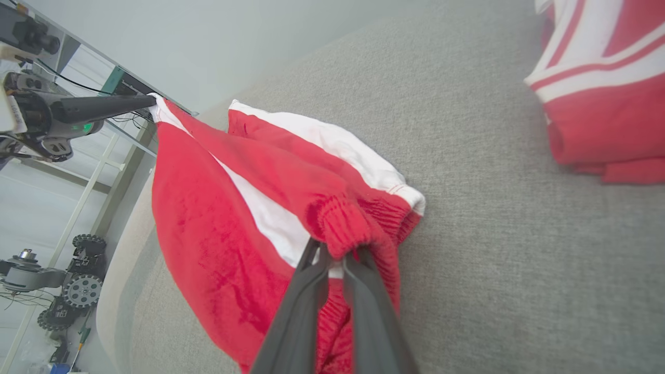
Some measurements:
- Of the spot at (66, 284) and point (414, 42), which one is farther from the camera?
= spot at (66, 284)
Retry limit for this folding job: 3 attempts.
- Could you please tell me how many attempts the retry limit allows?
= The retry limit allows 3 attempts.
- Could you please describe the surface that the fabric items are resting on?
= They are resting on a padded-looking surface covered in plain grey fabric.
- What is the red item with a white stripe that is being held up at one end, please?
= A piece of clothing
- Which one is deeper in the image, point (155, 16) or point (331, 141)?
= point (155, 16)
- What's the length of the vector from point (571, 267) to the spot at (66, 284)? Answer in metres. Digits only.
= 2.159
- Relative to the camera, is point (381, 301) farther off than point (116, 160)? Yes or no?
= no
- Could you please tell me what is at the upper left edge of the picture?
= It is part of a robot arm with a dark gripper.
